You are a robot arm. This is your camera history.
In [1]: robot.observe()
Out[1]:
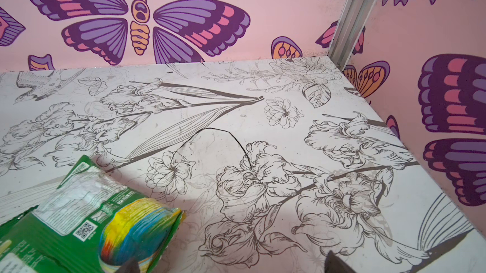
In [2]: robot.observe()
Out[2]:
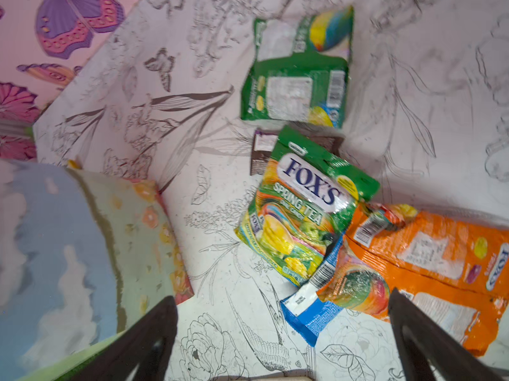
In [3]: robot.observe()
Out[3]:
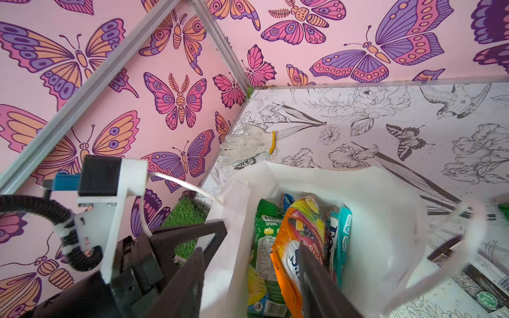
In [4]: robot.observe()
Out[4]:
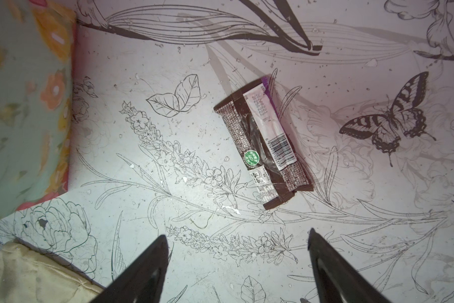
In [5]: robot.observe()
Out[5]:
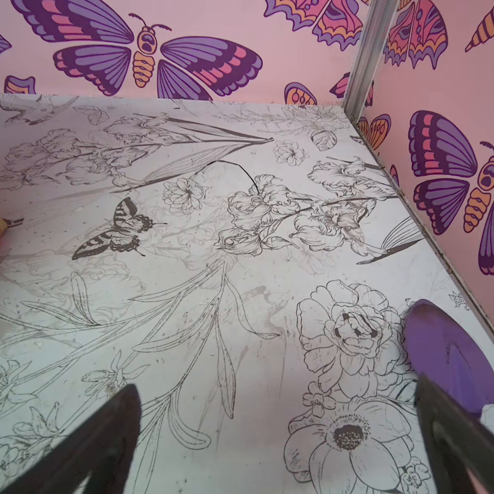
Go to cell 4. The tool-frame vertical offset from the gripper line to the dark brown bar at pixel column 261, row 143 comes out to 1.3 centimetres up.
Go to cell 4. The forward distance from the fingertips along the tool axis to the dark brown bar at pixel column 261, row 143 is 9.5 centimetres.
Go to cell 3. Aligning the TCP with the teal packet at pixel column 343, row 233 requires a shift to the right.
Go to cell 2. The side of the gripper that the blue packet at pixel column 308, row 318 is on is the right.
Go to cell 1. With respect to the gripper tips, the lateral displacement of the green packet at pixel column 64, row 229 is 12.3 centimetres left.
